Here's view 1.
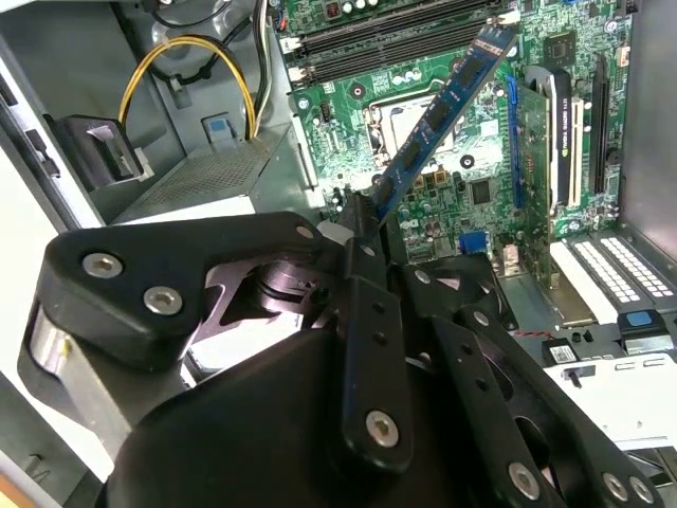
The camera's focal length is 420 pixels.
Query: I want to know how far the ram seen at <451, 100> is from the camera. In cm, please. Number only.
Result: 14.7
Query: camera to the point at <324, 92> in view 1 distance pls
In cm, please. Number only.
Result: 32.3
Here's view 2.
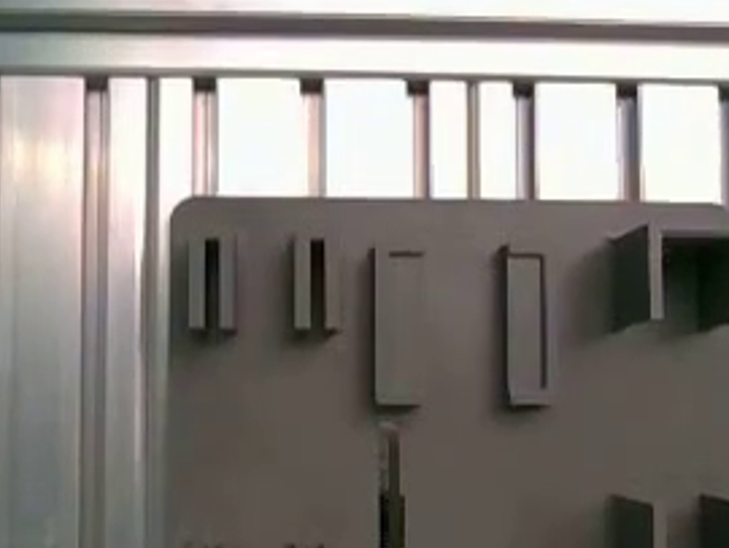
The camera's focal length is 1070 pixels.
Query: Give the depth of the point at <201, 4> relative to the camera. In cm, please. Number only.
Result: 39.9
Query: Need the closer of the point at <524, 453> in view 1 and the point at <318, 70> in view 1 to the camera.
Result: point at <524, 453> in view 1
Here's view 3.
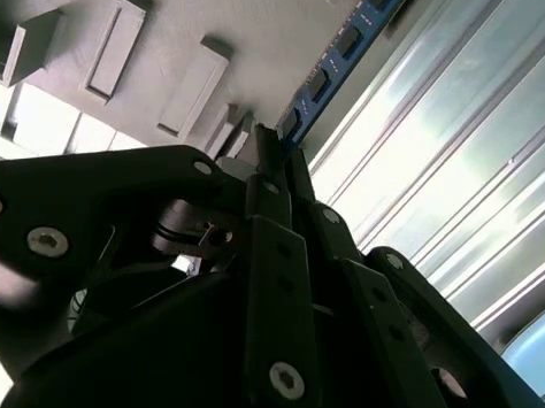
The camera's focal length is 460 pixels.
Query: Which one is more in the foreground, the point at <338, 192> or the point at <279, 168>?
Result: point at <279, 168>
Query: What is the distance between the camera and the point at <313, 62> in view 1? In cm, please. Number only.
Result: 30.9
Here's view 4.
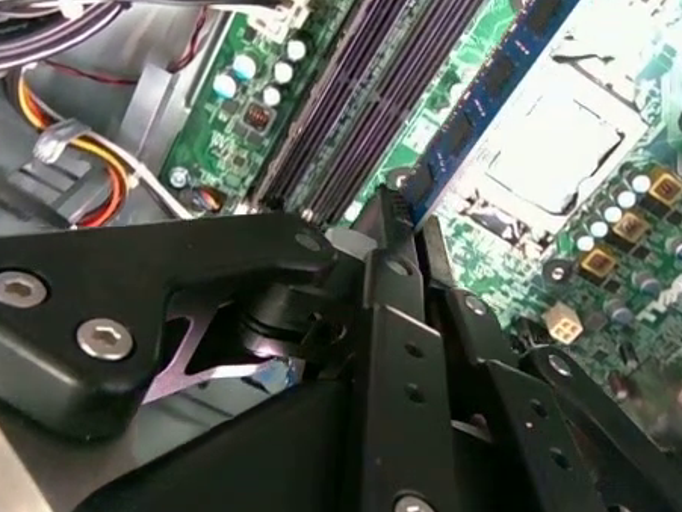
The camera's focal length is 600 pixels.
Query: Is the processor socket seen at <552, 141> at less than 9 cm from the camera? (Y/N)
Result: N
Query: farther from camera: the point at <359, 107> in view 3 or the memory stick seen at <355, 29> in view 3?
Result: point at <359, 107> in view 3
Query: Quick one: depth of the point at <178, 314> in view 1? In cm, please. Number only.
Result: 7.1
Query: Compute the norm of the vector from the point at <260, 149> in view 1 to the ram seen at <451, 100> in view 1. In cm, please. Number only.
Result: 17.3
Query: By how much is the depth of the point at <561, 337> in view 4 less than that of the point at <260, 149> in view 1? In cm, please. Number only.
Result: 4.8
